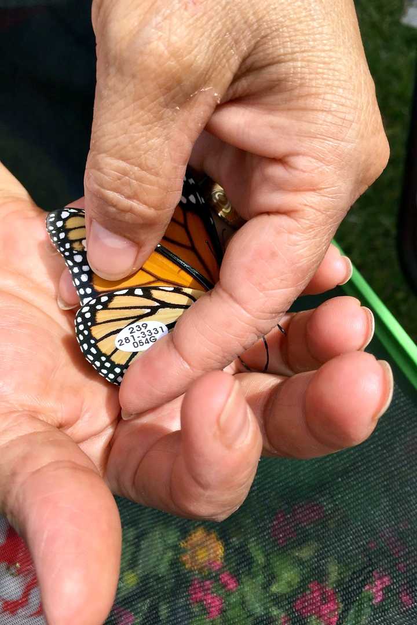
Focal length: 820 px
From the lens, the white oval tag @ [140, 335] is about 0.137 m away.
The distance from the camera to the monarch butterfly is 0.138 m.
From the viewpoint of this photo, the spot at [185, 372] is 0.127 m away.
From the lens, the spot at [230, 282] is about 0.127 m away.
The estimated distance from the monarch butterfly @ [142, 290] to the white oval tag @ [140, 335] is 0.008 m.
The spot at [109, 223] has a depth from the camera of 0.124 m.
The direct distance between the spot at [230, 282] and the spot at [109, 223] works out to 0.021 m.
The camera is separated from the spot at [344, 172] by 0.127 m.
